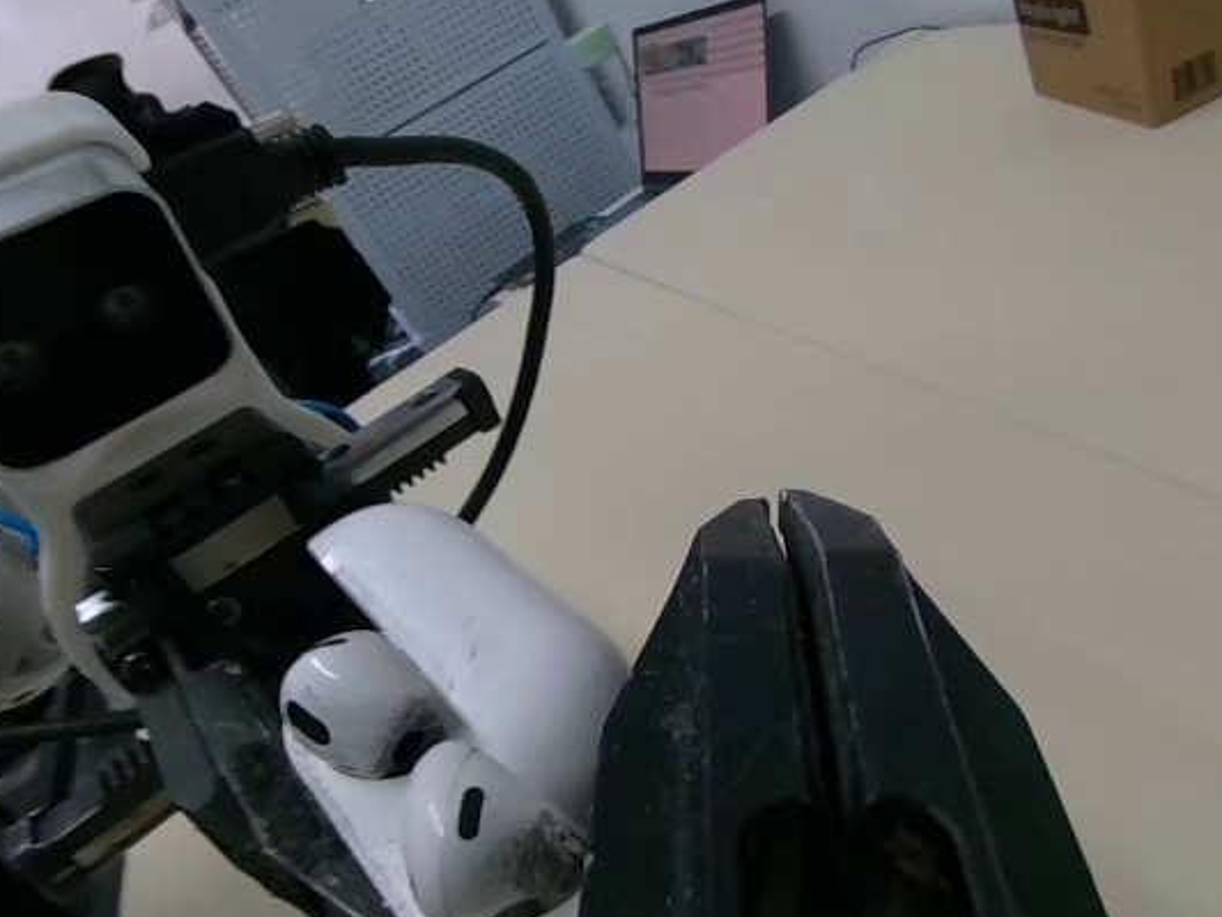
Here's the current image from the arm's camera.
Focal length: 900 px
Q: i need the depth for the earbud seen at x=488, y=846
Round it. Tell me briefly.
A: About 8 cm from the camera.
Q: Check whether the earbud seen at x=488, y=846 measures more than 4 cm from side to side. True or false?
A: false
